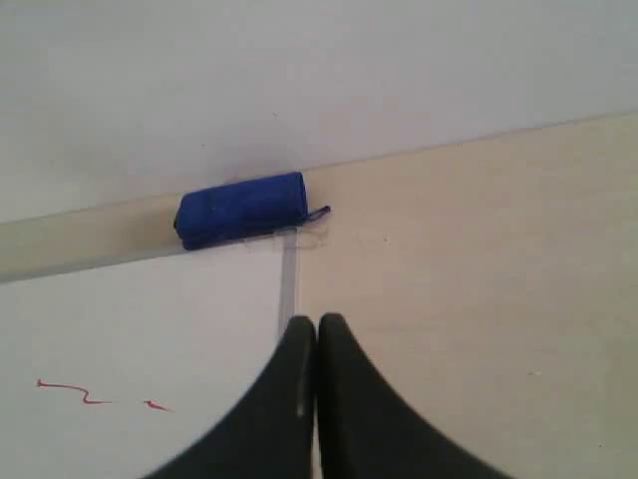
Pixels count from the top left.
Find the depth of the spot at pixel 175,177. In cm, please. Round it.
About 63 cm
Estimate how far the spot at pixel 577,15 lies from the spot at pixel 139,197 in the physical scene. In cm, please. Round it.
About 54 cm
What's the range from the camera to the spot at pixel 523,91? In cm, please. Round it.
About 54 cm
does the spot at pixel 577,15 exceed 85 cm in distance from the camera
No
